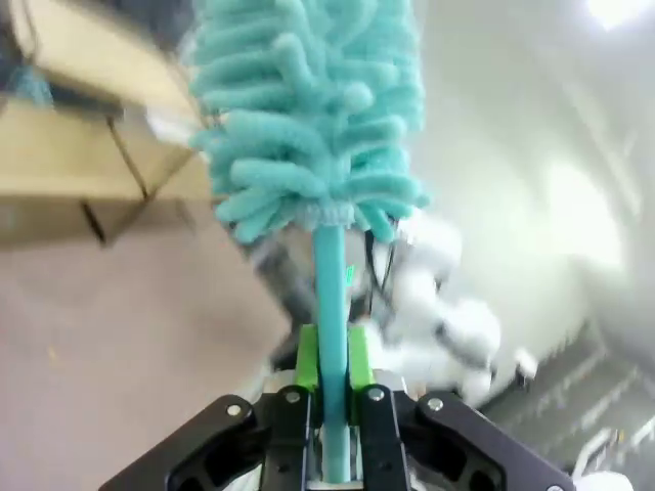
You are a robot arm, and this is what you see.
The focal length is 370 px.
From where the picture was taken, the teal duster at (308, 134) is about 0.093m away.
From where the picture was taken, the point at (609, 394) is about 2.395m away.
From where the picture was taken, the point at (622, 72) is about 1.197m away.
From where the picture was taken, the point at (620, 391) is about 2.311m away.
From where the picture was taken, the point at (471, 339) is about 0.851m away.
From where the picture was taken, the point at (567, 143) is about 2.040m away.
